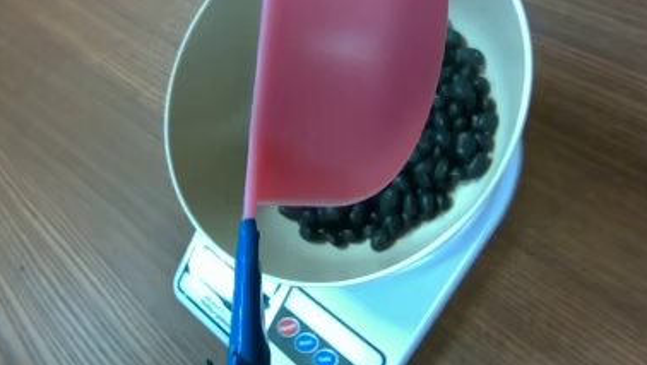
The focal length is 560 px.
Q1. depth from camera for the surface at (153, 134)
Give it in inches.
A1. 16.4 inches.

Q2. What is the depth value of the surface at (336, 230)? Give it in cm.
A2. 28.5 centimetres.

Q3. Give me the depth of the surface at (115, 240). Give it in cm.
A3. 41.4 centimetres.

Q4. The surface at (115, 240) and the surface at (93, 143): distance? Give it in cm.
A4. 8.9 centimetres.

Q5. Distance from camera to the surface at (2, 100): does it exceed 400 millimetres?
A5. Yes.

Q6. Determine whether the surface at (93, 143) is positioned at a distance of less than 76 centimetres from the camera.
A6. Yes.

